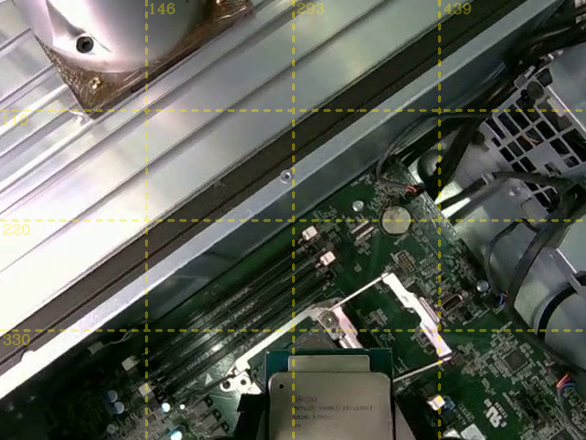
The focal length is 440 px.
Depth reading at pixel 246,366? 0.297 metres
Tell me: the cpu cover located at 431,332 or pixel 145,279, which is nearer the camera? pixel 145,279
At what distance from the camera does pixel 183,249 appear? 0.160 metres
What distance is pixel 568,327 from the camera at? 0.302 metres
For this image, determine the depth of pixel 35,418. 0.252 metres
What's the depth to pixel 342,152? 0.163 metres
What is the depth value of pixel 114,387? 0.301 metres
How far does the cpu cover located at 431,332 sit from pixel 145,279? 0.167 metres
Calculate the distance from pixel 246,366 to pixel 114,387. 0.094 metres
